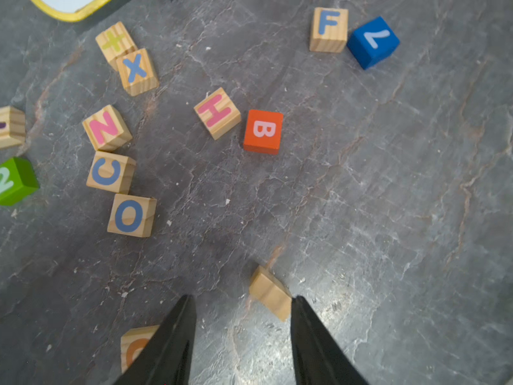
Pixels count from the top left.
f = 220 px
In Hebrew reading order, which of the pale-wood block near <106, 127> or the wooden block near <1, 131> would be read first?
the pale-wood block
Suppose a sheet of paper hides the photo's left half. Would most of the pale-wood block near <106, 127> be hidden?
yes
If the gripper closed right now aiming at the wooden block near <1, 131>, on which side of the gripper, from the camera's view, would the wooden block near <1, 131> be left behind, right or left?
left
